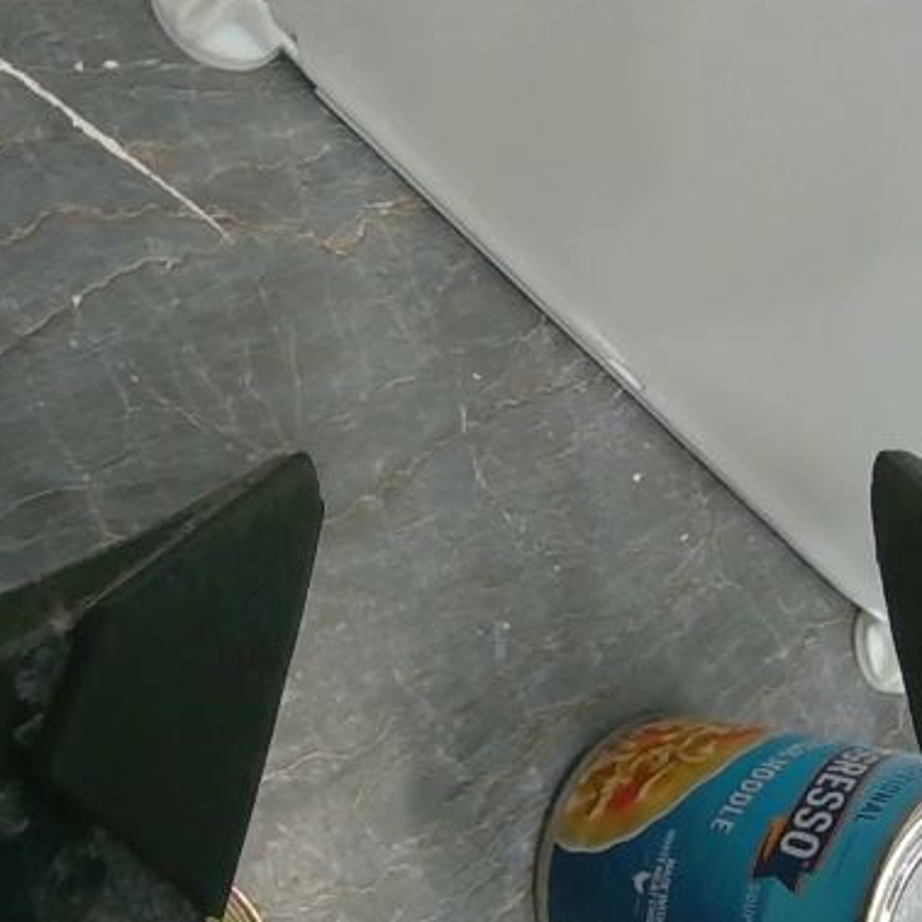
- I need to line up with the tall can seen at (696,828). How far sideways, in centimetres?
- Right by 2.3 centimetres.
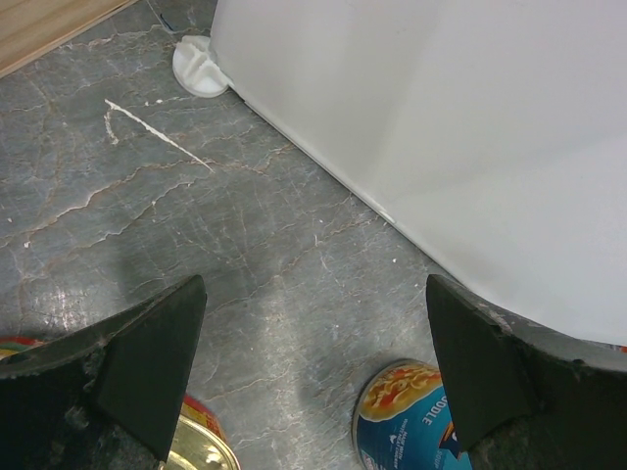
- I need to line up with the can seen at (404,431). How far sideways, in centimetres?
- Right by 4.8 centimetres.
